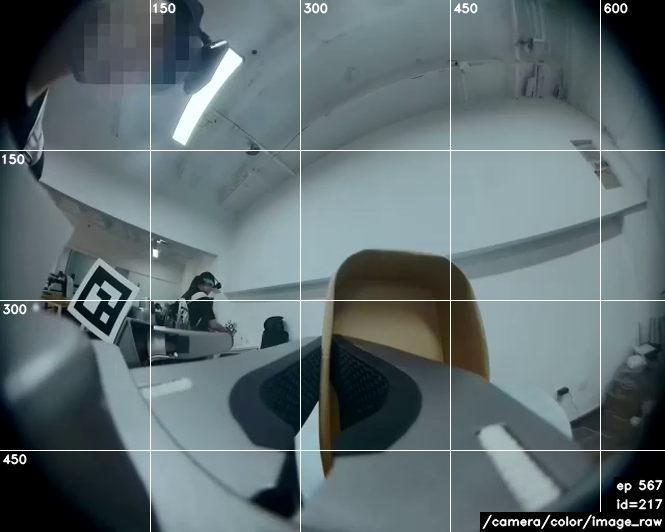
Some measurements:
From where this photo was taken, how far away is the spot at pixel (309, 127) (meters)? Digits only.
1.37

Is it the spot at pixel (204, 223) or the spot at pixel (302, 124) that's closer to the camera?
spot at pixel (302, 124)

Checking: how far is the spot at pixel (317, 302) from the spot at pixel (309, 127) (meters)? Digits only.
1.85

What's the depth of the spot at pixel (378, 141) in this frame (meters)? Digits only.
1.35

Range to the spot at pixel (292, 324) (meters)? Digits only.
1.53

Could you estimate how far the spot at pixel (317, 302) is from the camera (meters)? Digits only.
1.46

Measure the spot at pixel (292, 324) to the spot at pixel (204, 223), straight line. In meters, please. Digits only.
2.40

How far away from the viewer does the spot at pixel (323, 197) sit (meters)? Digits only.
1.55

